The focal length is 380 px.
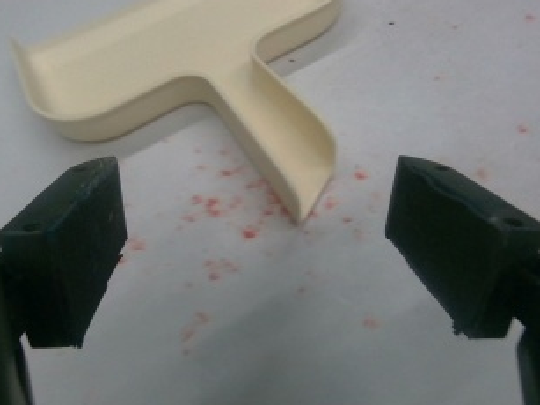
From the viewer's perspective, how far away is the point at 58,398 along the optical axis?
121 mm

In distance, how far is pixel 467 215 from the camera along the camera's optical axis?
8.3cm

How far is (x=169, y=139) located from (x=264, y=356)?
10.4cm

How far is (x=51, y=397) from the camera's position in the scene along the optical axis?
12.1 cm

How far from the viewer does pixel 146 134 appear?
0.178 meters

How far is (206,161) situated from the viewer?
0.548ft

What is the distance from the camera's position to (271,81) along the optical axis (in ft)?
0.594

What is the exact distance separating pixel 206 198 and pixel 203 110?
4.9 cm

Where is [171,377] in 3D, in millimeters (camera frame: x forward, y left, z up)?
(123, 33, -58)

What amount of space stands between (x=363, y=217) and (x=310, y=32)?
10.8 cm

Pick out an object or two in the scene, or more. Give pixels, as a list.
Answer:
- dustpan (199, 66)

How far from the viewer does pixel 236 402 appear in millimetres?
118

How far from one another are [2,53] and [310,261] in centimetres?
22.5

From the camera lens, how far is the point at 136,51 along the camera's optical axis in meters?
0.208

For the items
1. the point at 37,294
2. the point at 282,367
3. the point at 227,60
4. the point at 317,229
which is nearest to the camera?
the point at 37,294

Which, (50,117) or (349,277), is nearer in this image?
(349,277)

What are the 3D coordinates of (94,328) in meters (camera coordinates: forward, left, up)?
(0.133, 0.064, -0.046)

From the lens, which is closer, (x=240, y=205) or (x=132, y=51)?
(x=240, y=205)
